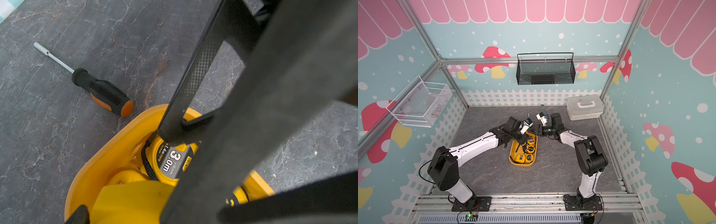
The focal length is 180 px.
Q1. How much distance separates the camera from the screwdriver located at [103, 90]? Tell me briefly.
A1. Depth: 22.1 centimetres.

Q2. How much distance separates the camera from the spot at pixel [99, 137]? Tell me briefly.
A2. Depth: 23.7 centimetres.

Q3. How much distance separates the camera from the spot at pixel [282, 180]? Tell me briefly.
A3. Depth: 22.8 centimetres.

